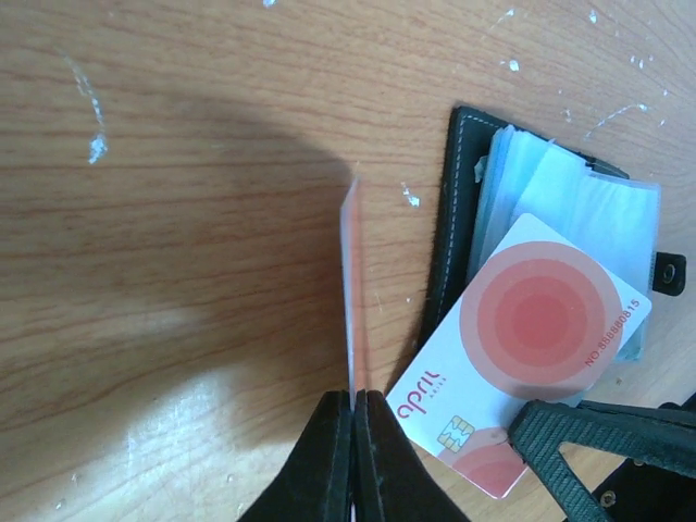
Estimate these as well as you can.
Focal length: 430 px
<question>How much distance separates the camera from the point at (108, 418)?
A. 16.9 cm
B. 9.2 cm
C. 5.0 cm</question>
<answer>B. 9.2 cm</answer>
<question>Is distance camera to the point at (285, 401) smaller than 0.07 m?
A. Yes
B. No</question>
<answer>B. No</answer>
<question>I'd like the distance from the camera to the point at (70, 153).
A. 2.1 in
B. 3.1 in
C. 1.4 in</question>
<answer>B. 3.1 in</answer>
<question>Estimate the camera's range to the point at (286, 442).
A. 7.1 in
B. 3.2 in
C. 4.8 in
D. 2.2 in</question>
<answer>C. 4.8 in</answer>
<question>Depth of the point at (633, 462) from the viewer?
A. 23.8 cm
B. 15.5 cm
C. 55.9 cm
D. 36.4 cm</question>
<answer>B. 15.5 cm</answer>
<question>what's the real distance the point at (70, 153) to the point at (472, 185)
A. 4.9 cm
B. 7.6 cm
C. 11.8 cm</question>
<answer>C. 11.8 cm</answer>
